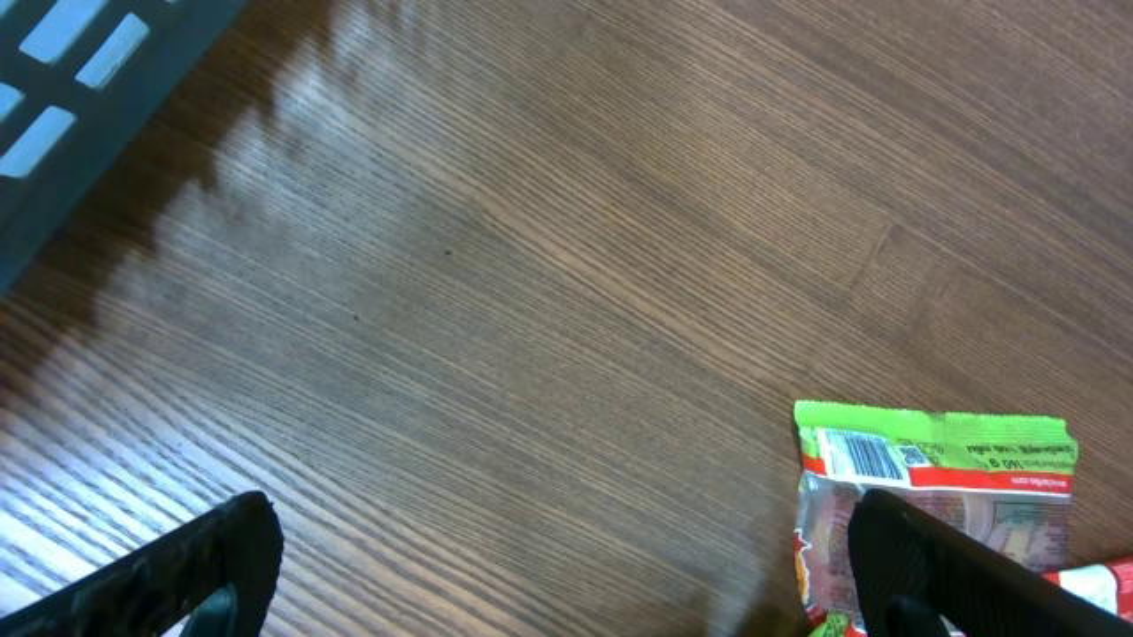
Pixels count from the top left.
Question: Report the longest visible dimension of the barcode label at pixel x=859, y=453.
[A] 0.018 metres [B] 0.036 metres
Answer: [B]

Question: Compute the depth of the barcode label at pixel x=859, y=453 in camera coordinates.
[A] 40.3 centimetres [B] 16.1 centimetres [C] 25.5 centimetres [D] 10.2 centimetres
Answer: [C]

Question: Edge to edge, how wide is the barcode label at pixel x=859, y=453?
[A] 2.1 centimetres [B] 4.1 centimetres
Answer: [A]

